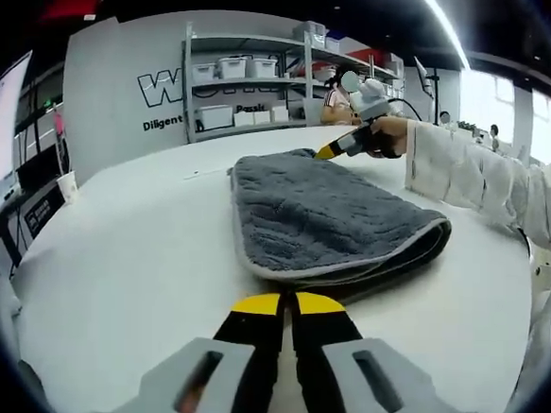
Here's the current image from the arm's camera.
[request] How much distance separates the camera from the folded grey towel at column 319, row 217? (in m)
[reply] I'd estimate 0.164 metres.
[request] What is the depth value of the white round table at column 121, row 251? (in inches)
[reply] Roughly 7.3 inches.
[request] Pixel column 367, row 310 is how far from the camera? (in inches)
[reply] I'd estimate 4.6 inches.
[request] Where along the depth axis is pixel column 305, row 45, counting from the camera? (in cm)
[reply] About 198.3 centimetres from the camera.
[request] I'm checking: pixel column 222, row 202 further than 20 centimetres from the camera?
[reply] yes
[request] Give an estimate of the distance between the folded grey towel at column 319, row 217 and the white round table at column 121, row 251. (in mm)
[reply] Around 231 millimetres, point to point.
